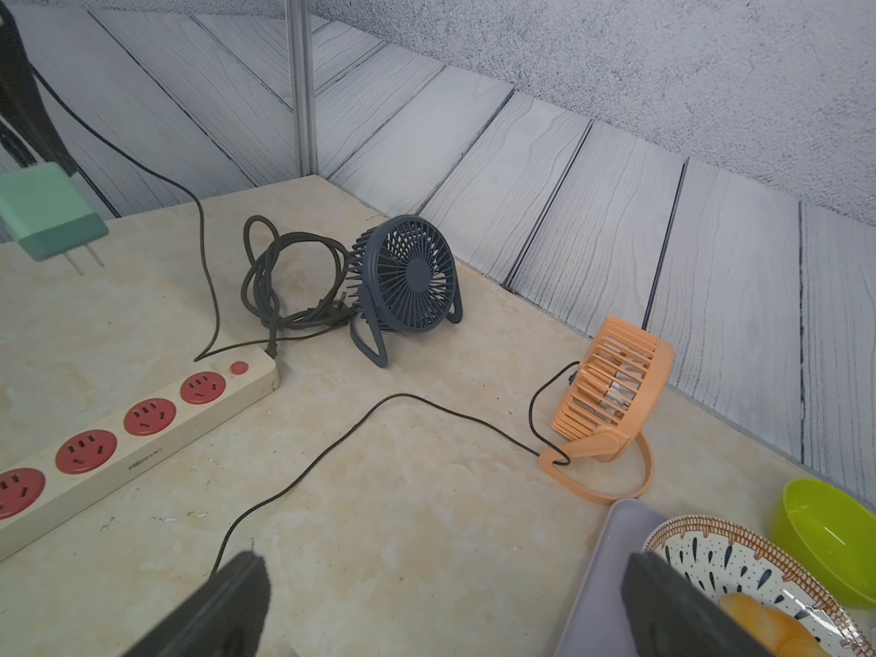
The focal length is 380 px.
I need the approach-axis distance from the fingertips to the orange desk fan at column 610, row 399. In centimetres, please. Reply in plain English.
Along the tool axis, the orange desk fan at column 610, row 399 sits beyond the tool tip by 21.6 cm.

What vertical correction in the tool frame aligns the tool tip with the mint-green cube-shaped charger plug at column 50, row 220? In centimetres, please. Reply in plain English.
In the gripper's frame, the vertical correction needed to align with the mint-green cube-shaped charger plug at column 50, row 220 is 4.5 cm up.

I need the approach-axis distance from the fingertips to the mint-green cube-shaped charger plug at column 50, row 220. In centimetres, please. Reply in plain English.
Along the tool axis, the mint-green cube-shaped charger plug at column 50, row 220 sits beyond the tool tip by 17.2 cm.

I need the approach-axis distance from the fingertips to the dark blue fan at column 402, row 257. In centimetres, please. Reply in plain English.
Along the tool axis, the dark blue fan at column 402, row 257 sits beyond the tool tip by 35.1 cm.

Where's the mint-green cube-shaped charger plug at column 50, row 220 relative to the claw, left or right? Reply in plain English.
To grasp the mint-green cube-shaped charger plug at column 50, row 220, the jaws have to slide left.

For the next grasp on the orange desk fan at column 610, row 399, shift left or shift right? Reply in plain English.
Relative to the gripper, the orange desk fan at column 610, row 399 is on the right.

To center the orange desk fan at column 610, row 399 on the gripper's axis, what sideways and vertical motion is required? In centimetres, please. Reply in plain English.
Aligning the claw with the orange desk fan at column 610, row 399 in gripper coordinates takes 13.9 cm right and 10.6 cm down.

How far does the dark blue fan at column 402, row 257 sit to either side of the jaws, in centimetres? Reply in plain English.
With respect to the gripper tips, the lateral displacement of the dark blue fan at column 402, row 257 is 5.4 cm left.

